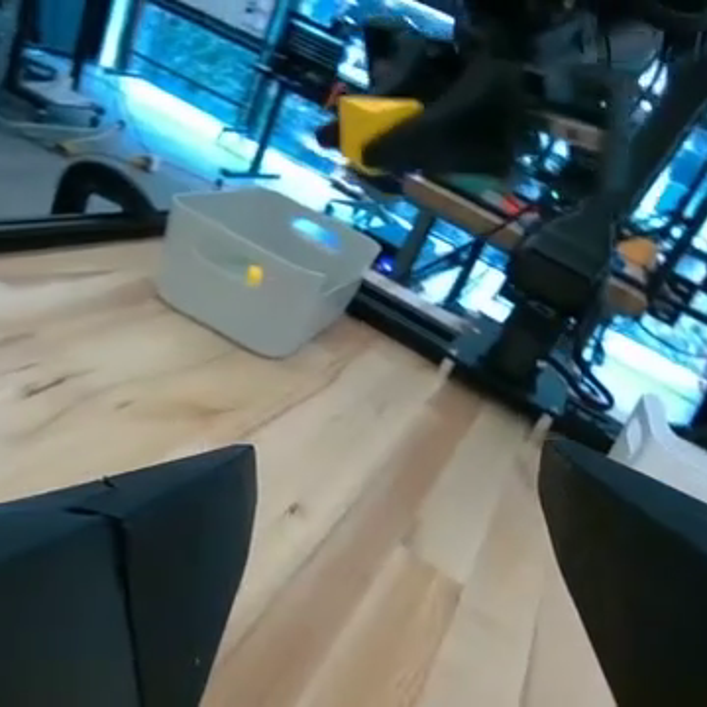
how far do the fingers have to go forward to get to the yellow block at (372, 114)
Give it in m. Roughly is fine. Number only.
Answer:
0.22
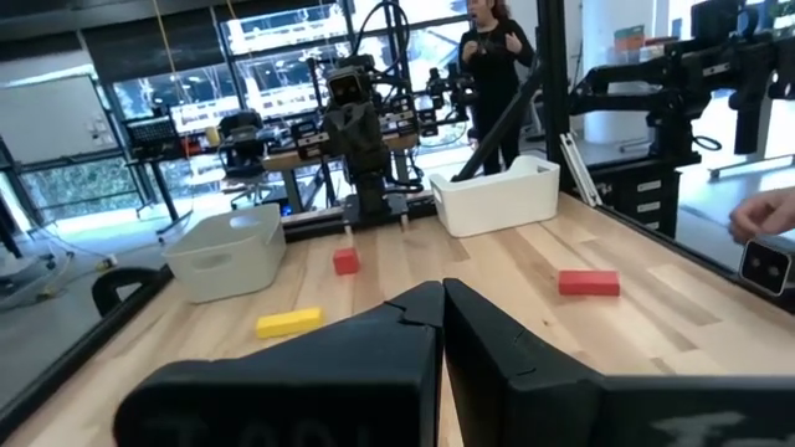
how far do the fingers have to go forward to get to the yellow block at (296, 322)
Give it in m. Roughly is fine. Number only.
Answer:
0.30
